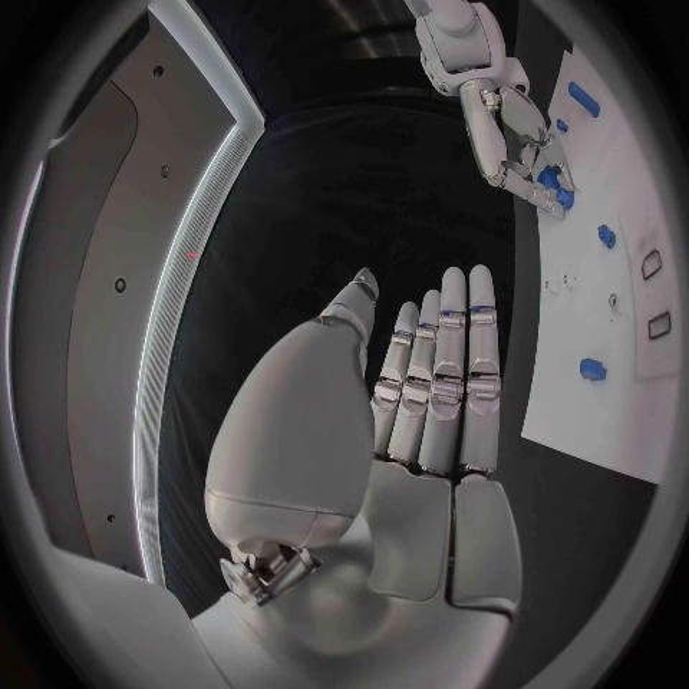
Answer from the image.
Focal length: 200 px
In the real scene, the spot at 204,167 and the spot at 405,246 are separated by 1.362 m, point to point.
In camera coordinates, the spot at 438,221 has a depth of 0.589 m.
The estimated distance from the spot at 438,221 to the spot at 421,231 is 0.073 m.
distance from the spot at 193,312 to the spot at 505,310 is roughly 1.475 m
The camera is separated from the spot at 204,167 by 0.879 m.
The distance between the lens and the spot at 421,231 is 0.603 m.
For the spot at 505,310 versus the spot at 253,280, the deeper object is the spot at 253,280.
